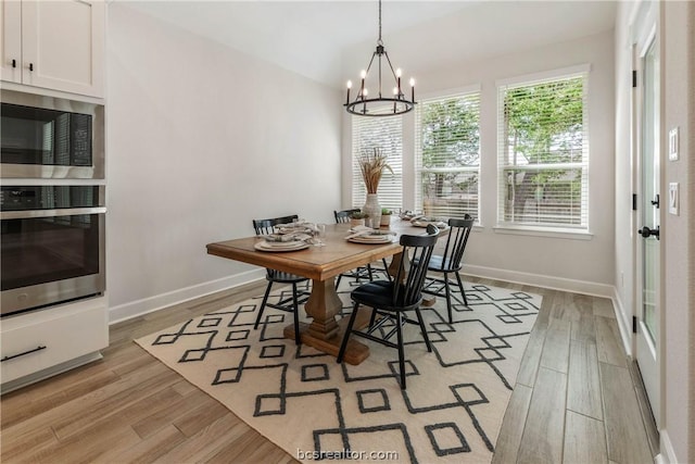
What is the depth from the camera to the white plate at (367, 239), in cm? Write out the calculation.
Edges: (347, 240), (393, 239)
True size across the line of sight ≈ 31.5 cm
Apparent size = √((393 − 347)² + (240 − 239)²) = 46 px
Focal length ≈ 340 px
Distance from the camera = focal length × true size ÷ apparent size = 340 × 31.5 ÷ 46 = 232.8 cm
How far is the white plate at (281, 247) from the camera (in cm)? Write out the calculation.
Edges: (254, 246), (309, 246)
True size across the line of sight ≈ 34.2 cm
Apparent size = 309 − 254 = 55 px
Distance from the camera = focal length × true size ÷ apparent size = 340 × 34.2 ÷ 55 = 211.4 cm
